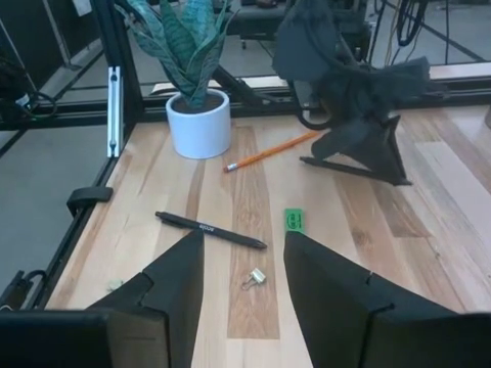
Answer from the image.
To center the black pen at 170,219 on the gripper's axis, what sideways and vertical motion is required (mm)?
64 to the left and 125 down
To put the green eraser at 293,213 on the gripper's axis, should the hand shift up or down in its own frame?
down
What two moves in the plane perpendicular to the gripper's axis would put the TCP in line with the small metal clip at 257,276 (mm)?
33 to the right and 147 down
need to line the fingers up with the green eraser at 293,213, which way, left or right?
right
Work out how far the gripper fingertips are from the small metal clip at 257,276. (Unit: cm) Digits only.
24.0
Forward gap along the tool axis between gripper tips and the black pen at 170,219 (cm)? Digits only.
27.0
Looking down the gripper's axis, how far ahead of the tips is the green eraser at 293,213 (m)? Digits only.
0.264
